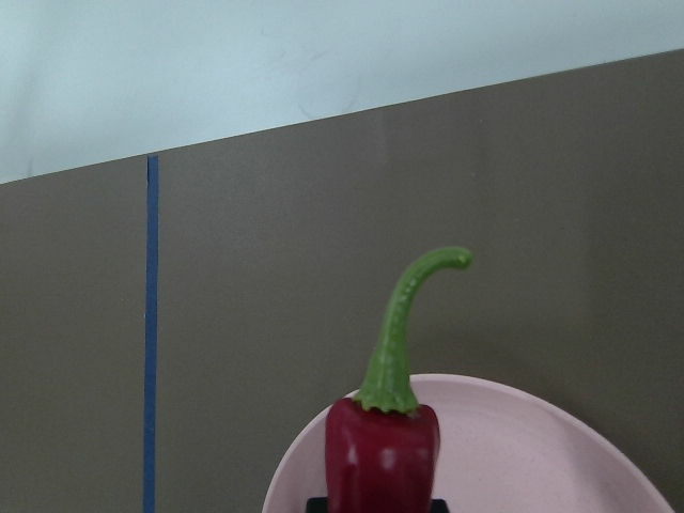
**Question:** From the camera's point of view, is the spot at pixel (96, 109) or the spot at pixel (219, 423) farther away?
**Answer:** the spot at pixel (96, 109)

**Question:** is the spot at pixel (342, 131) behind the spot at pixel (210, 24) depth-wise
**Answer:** no

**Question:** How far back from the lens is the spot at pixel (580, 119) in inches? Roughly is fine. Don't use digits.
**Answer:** nine inches

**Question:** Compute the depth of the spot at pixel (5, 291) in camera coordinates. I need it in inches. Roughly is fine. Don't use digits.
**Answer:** sixteen inches

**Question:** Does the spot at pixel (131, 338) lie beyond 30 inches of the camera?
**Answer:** no

